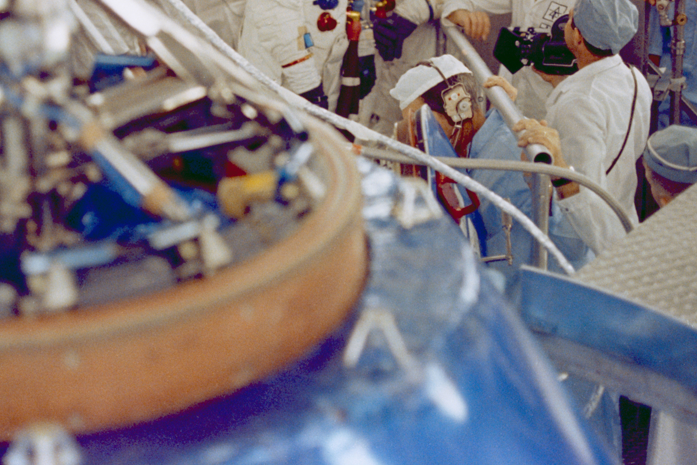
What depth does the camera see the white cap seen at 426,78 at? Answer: About 13.7 feet.
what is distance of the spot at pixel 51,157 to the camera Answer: About 6.2 feet.
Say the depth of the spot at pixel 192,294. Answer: About 5.9 feet.
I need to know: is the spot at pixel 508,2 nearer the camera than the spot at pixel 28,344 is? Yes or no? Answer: No.
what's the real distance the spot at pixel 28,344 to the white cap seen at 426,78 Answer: About 8.3 feet.
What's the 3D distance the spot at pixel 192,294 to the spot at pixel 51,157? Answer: About 0.9 feet.
